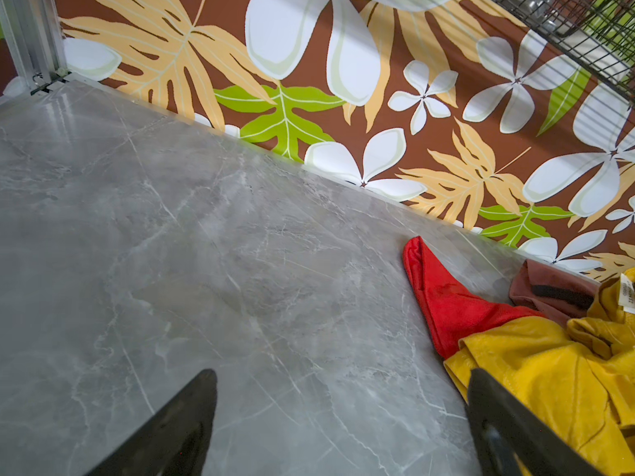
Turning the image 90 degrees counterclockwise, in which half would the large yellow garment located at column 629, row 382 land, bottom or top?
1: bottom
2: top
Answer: 2
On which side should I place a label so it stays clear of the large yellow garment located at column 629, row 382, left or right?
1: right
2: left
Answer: 2
